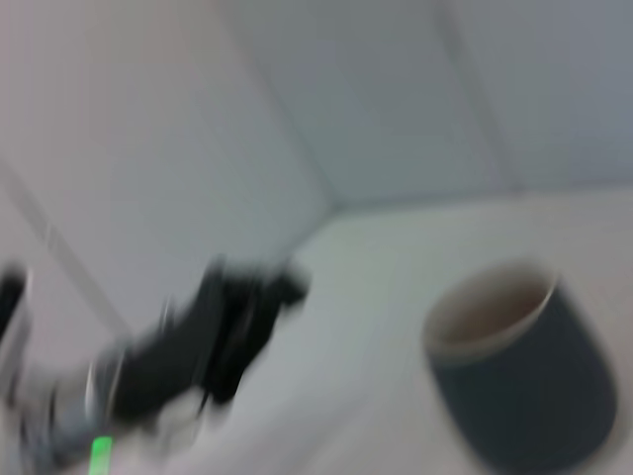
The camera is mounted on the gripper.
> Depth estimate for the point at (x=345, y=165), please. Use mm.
854 millimetres
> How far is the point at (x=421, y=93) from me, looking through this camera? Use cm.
65.8 centimetres
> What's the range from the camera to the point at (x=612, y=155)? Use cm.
53.4 centimetres
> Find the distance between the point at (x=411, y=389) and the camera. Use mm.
469 millimetres
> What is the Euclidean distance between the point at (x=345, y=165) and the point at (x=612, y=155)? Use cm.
39.1 centimetres
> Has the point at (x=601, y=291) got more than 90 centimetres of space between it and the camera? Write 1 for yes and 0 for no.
0
